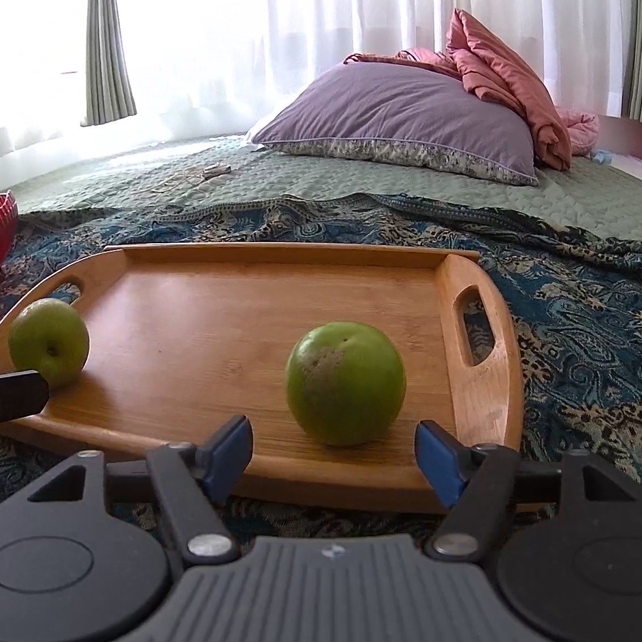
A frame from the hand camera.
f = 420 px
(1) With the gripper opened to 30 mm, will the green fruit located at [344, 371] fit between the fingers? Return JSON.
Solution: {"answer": false}
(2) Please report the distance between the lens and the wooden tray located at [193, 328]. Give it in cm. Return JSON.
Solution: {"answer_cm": 29.5}
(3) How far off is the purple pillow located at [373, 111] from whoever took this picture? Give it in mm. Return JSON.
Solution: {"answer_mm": 853}
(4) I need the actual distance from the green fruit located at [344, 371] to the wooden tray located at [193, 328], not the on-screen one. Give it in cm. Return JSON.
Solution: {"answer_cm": 16.1}
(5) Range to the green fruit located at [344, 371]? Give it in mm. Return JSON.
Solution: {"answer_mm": 177}
